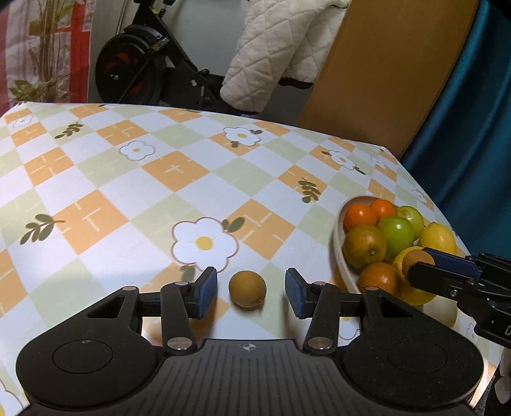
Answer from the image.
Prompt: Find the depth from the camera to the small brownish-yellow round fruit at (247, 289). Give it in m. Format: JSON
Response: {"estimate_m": 0.149}

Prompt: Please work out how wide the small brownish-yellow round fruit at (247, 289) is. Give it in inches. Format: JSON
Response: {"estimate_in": 1.0}

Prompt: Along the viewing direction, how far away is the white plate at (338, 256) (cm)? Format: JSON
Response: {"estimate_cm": 19.3}

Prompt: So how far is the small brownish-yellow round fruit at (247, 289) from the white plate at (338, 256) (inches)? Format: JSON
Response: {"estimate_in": 3.5}

